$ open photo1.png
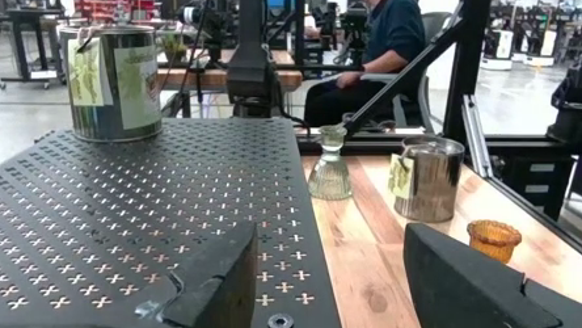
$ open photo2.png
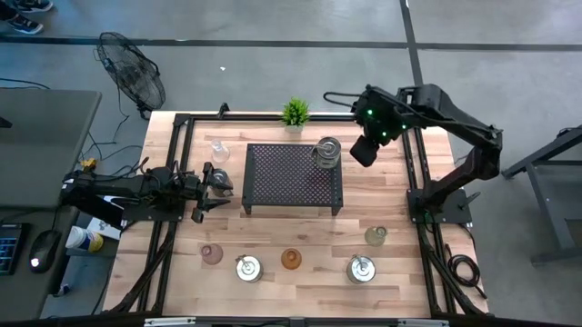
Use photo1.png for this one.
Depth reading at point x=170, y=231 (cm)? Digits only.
20.7
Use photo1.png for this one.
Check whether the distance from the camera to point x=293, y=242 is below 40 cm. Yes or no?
Yes
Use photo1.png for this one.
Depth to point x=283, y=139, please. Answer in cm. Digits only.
35.5
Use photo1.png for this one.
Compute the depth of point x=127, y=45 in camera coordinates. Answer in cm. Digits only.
35.7
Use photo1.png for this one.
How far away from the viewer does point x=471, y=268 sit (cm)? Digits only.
7.8
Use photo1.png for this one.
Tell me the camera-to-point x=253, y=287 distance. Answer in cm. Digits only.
9.6
